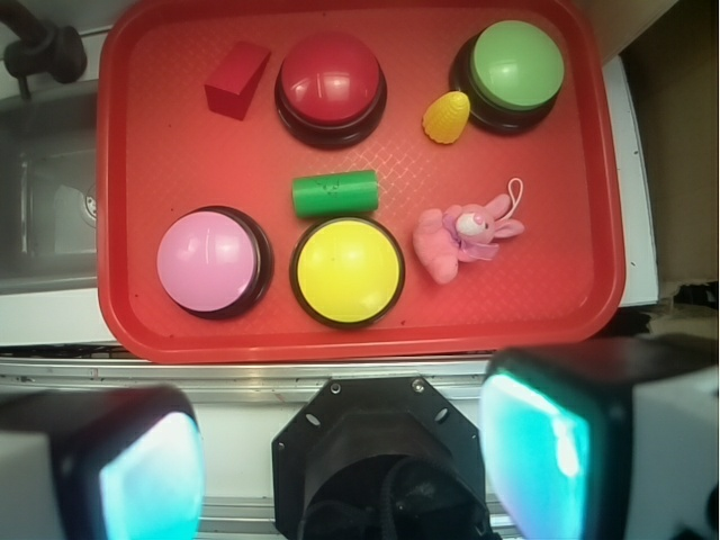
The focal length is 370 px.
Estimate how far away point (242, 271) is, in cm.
27.1
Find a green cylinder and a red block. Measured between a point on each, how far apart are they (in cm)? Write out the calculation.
Green cylinder: pixel (334, 194), depth ≈ 27.7 cm
Red block: pixel (236, 80), depth ≈ 28.6 cm
Offset across the image ≈ 12.1 cm
Depth offset = 28.6 - 27.7 = 0.9 cm
Straight-line distance = √(offset across the image² + depth offset²) = √(12.1² + 0.9²) = 12.1 cm
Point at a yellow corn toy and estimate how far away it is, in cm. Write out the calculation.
Position in the image: (448, 117)
Edges: (429, 137), (468, 98)
Apparent size = √((468 - 429)² + (137 - 98)²) = 55 px
Physical size ≈ 4.2 cm
Distance from the camera = focal length · physical size / apparent size = 370 · 4.2 / 55 = 28.3 cm
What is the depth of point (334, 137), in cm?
28.9
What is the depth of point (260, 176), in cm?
30.1
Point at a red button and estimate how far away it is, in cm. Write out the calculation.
Position in the image: (330, 84)
Edges: (278, 92), (379, 67)
Apparent size = √((379 - 278)² + (92 - 67)²) = 104 px
Physical size ≈ 7.9 cm
Distance from the camera = focal length · physical size / apparent size = 370 · 7.9 / 104 = 28.1 cm
